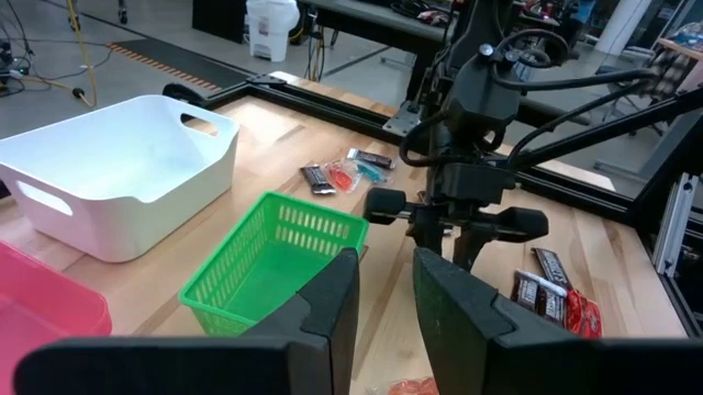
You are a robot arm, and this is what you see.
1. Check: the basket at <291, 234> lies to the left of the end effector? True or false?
true
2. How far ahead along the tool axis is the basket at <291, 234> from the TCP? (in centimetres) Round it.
roughly 25 cm
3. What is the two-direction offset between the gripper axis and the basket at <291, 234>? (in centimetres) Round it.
left: 8 cm / down: 11 cm
